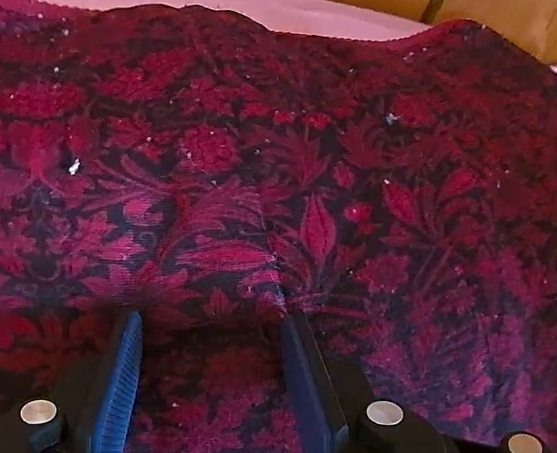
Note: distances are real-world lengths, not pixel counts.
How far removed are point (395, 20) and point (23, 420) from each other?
1.715 ft

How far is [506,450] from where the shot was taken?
0.236ft

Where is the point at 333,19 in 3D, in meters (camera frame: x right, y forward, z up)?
(0.056, 0.418, 0.192)

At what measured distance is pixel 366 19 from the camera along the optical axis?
0.458 metres

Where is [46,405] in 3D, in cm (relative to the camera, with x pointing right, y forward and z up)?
(-4.0, 7.4, -3.3)

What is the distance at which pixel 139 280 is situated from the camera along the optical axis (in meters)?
0.151

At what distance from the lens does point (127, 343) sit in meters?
0.100

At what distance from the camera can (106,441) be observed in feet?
0.248

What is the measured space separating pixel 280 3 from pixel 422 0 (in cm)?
28.9

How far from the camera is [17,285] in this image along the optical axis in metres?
0.137

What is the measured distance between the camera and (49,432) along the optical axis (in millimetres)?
69

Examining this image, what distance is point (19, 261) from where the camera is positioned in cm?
14.1

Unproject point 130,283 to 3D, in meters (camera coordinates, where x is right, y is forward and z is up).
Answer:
(-0.048, 0.149, -0.019)

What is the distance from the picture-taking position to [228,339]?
14.7 cm
